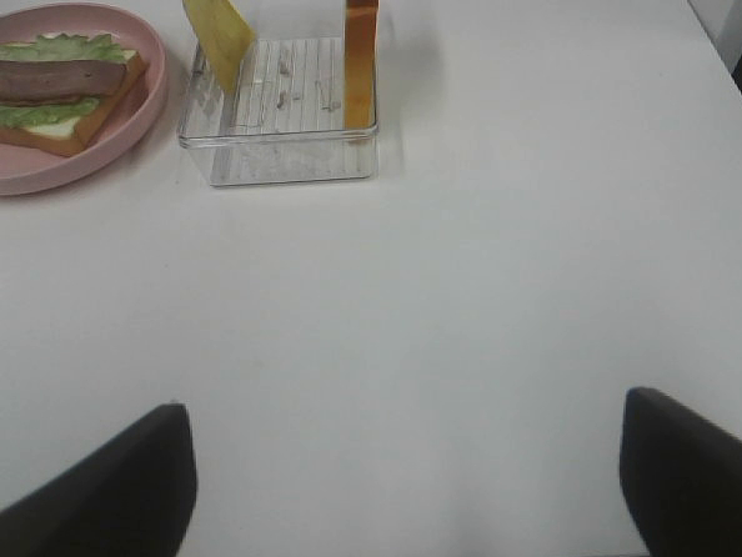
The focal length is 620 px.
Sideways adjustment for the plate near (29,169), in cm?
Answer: Left 25.7 centimetres.
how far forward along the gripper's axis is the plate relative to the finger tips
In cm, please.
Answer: 35.3 centimetres.
